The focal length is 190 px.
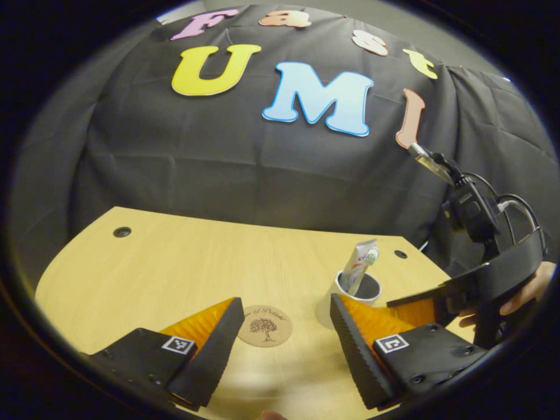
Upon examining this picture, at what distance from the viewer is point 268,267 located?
44.1cm

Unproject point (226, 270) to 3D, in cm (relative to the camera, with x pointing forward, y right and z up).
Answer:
(39.6, -12.5, -15.8)

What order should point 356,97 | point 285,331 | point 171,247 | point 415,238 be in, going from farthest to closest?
point 415,238, point 356,97, point 171,247, point 285,331

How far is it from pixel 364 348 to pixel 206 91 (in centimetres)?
84.5

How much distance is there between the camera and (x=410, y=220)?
0.823 meters

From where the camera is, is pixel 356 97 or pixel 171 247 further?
pixel 356 97

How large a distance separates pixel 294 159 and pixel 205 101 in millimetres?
441

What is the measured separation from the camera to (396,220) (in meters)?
0.813

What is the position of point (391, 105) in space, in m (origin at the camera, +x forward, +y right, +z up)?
(0.587, 0.481, 0.526)

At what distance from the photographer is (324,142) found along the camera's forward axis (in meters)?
0.660

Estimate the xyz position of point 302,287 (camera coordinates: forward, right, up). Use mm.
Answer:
(390, 50, -200)

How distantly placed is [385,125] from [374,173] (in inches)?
9.85

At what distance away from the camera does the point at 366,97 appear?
22.65 inches

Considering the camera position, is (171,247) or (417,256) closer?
(171,247)

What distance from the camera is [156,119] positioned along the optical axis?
55.2cm

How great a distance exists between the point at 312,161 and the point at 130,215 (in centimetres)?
71.5

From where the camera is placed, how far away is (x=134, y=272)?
0.302 metres

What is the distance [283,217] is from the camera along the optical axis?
0.756 meters

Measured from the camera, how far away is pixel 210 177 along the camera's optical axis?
670 millimetres

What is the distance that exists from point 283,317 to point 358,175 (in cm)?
65.1

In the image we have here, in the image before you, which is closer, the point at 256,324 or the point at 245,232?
the point at 256,324

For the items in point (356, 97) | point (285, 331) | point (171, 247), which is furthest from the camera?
point (356, 97)

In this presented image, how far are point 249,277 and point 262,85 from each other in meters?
0.734
